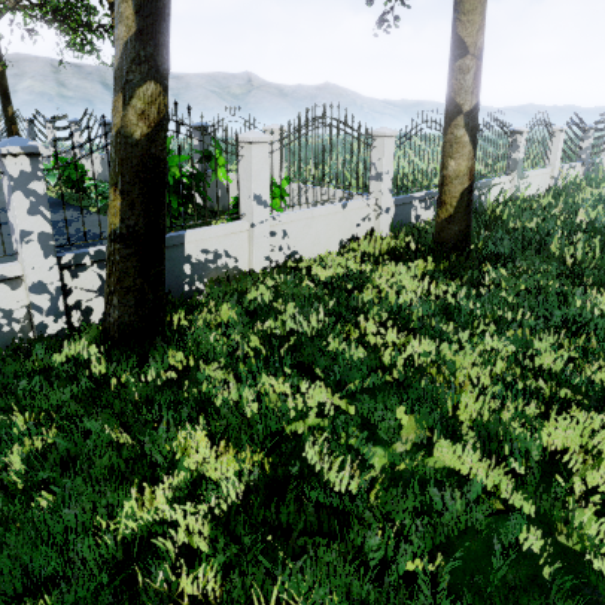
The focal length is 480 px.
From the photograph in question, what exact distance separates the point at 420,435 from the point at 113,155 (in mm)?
3964

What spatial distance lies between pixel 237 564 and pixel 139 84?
4.15 metres

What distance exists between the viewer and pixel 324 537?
3.28m

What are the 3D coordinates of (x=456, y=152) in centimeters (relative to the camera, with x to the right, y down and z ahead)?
(247, -242, 750)

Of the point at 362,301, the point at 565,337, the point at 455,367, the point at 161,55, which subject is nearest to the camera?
the point at 161,55

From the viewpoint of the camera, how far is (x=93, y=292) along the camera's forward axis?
20.0ft

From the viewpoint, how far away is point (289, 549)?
9.71 ft

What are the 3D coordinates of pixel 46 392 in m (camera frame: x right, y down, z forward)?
(-2.32, 0.80, 4.39)

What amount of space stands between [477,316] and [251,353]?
3.03 meters

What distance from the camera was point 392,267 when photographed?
8016mm

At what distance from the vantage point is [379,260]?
8579 millimetres

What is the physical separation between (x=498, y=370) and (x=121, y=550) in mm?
3811

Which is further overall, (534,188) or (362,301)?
(534,188)

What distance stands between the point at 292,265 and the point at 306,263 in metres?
0.25

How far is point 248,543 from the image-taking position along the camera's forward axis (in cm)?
311

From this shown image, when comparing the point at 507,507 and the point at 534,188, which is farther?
the point at 534,188

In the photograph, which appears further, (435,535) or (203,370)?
(203,370)

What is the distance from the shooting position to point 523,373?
5103 millimetres

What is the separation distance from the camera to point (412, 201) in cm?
1055

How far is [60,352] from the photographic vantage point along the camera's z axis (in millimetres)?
5133

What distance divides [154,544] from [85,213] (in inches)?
504

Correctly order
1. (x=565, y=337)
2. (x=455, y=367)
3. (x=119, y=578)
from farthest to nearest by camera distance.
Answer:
(x=565, y=337)
(x=455, y=367)
(x=119, y=578)

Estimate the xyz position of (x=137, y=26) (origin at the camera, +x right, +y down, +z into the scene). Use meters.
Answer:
(-1.57, -2.65, 4.32)
